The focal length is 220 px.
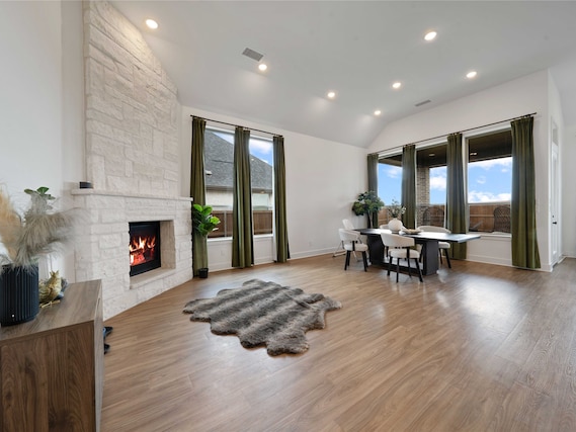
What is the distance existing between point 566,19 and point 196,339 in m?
6.01

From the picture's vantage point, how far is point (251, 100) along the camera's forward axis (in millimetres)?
4472

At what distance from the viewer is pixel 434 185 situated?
596 cm

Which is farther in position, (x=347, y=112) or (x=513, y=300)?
(x=347, y=112)

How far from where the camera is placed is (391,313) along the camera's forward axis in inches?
104

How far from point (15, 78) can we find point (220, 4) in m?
2.26

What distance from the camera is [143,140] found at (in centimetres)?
297

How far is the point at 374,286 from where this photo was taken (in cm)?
355

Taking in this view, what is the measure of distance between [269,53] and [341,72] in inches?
56.0

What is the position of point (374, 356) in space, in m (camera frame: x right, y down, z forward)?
(0.69, 1.15, 1.84)

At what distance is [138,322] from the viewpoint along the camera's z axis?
7.60ft

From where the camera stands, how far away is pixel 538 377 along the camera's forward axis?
5.40 feet

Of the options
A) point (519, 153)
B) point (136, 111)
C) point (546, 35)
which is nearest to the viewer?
point (136, 111)

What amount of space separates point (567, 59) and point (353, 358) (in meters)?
5.98

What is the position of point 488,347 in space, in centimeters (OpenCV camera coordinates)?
(170, 112, 199)

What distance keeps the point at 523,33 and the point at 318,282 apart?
15.5 feet

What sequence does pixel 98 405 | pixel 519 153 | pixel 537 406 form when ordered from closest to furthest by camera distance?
pixel 98 405
pixel 537 406
pixel 519 153

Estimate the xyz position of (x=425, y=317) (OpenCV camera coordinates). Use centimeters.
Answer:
(151, 112, 254)

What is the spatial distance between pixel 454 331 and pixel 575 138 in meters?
6.63

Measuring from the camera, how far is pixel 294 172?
18.6 feet

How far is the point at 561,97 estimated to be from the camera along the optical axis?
5045 millimetres

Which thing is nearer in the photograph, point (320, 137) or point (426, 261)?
point (426, 261)

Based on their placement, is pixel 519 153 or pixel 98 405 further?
pixel 519 153
